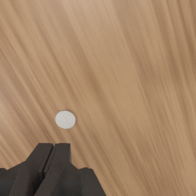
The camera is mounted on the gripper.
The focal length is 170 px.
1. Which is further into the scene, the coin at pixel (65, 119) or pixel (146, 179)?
pixel (146, 179)
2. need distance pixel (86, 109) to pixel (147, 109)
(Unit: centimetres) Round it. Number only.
6
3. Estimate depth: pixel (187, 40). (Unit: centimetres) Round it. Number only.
15
